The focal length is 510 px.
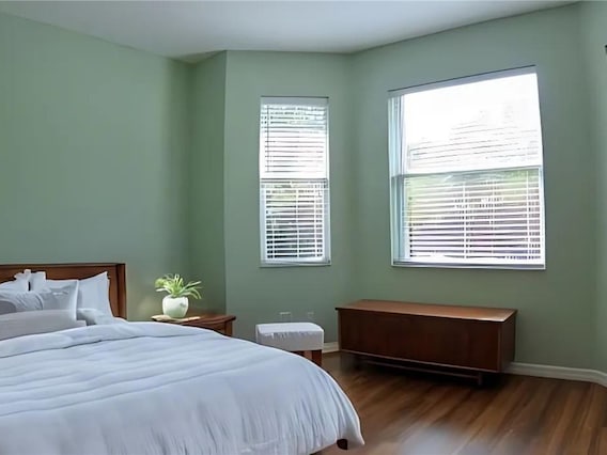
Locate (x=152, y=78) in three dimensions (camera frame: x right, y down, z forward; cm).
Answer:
(-143, -141, 489)

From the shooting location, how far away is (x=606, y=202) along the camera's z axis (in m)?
3.70

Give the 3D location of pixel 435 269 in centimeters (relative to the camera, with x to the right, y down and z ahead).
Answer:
(117, 37, 452)

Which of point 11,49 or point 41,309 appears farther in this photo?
point 11,49

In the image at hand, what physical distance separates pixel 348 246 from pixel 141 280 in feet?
6.47

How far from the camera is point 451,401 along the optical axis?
3.53m

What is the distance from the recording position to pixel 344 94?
16.5ft

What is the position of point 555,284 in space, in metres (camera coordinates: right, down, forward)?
(1.98, 0.45, 3.98)

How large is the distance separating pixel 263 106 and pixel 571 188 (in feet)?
9.18

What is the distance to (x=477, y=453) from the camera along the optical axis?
8.78ft

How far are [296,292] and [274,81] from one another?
79.7 inches

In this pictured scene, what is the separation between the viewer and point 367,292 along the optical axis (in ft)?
16.2

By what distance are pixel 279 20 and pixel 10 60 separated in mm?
2101

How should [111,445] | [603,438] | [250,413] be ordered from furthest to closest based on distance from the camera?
[603,438] → [250,413] → [111,445]

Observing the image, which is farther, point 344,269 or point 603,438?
point 344,269

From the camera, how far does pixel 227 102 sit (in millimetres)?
4875

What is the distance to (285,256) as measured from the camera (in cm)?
497

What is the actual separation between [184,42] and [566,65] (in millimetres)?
3222

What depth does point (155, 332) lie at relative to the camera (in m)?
3.08

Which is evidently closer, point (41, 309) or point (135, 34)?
point (41, 309)

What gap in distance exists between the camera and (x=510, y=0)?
12.6 feet

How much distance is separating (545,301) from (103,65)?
4218 millimetres

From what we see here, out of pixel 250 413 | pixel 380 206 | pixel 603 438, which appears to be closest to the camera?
pixel 250 413
